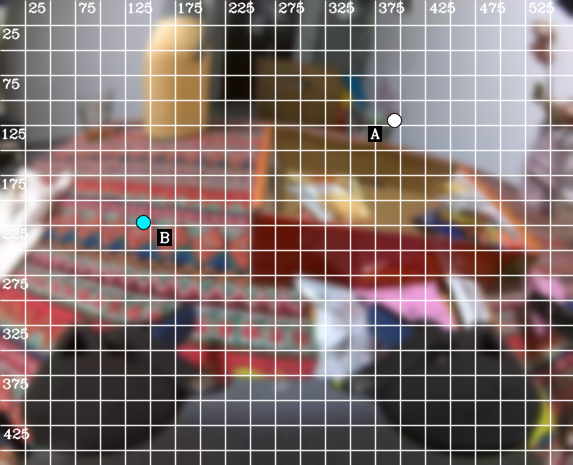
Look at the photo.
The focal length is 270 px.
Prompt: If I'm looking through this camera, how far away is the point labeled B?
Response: 25.8 cm

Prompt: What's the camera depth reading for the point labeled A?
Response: 182.1 cm

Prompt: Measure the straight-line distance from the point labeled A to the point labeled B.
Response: 208.2 cm

